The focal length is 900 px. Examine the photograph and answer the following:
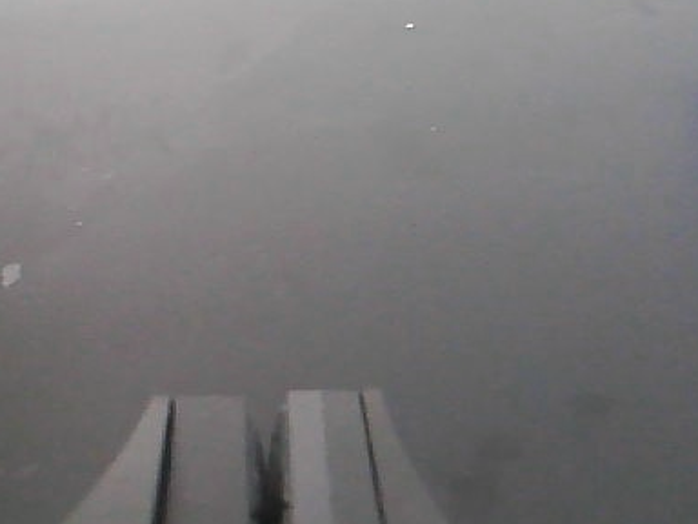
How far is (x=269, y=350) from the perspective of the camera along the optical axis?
0.32m

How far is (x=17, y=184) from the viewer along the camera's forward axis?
428 mm

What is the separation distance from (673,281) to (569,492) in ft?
0.34

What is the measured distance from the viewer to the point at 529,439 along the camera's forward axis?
284 mm

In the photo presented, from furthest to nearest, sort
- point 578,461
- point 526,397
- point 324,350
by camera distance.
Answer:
point 324,350 > point 526,397 > point 578,461

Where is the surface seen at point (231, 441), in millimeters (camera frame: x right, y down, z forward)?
(-14, 21, 104)

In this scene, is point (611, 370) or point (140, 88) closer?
point (611, 370)

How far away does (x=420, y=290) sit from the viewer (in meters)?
0.34

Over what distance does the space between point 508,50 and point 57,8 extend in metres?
0.31

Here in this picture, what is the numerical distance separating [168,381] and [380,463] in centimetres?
22.7

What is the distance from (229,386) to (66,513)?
0.07 metres

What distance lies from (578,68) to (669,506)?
0.27 metres

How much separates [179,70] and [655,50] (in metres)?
0.26

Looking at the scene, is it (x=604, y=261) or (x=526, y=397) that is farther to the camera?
(x=604, y=261)

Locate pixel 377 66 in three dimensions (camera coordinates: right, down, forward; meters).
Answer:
(0.016, -0.107, 0.492)

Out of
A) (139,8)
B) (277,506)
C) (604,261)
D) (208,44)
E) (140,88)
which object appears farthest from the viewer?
(139,8)

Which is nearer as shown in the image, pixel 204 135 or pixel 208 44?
pixel 204 135

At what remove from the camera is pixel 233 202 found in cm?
40.1

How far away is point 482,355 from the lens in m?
0.31

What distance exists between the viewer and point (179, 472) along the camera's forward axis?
0.10m

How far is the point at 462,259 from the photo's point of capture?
1.167 feet

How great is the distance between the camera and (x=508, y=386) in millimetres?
302

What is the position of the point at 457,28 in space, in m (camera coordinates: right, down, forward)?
(0.062, -0.134, 0.518)
